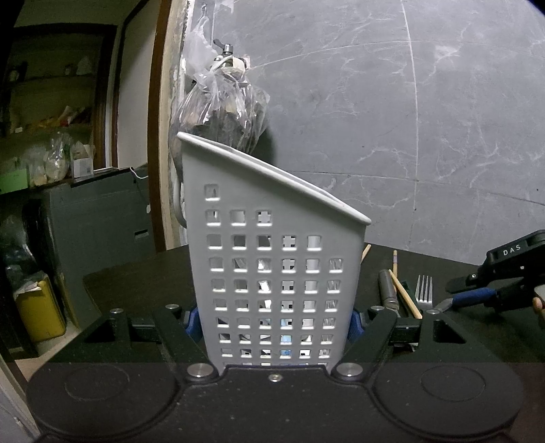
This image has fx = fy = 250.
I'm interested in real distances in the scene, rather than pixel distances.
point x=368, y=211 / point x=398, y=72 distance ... 31 centimetres.
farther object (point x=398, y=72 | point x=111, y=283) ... Point x=398, y=72.
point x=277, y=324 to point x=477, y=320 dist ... 28 centimetres.
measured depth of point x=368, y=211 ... 52 centimetres.
